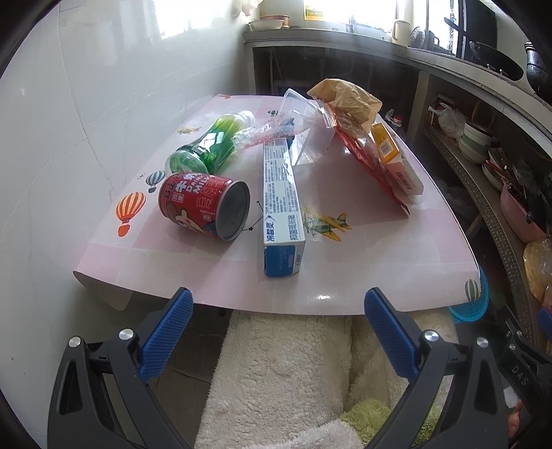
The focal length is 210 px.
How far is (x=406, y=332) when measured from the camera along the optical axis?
0.07 metres

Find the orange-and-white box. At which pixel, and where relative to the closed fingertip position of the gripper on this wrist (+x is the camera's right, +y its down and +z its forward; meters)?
(397, 162), offset (0.156, -0.125, 0.101)

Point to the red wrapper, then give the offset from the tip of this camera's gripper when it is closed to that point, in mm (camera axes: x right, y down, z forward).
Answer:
[366, 162], offset (110, -120, 102)

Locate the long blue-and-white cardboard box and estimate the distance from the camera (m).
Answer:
(281, 207), 0.197 m

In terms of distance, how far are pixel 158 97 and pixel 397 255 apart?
62.1 cm

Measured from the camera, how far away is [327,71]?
1140mm

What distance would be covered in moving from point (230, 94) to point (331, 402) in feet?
3.74

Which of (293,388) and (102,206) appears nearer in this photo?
(293,388)

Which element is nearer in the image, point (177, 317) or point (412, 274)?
point (177, 317)

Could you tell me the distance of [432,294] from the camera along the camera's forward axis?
17.6cm

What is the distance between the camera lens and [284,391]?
0.15 metres

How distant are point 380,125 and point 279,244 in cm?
28.8

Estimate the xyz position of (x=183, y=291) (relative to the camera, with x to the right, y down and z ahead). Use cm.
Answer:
(-4.8, 3.0, 9.9)

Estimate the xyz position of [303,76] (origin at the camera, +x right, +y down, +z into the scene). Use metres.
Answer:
(0.204, -1.184, 1.283)

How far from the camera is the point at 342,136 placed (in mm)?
222

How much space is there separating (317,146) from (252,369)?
1.007 feet

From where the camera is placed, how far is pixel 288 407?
0.14 metres

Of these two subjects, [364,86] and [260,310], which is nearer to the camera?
[260,310]

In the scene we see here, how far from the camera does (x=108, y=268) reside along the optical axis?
0.683ft

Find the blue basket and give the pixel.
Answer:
(471,304)

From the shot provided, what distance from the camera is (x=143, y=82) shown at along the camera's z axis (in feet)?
1.10
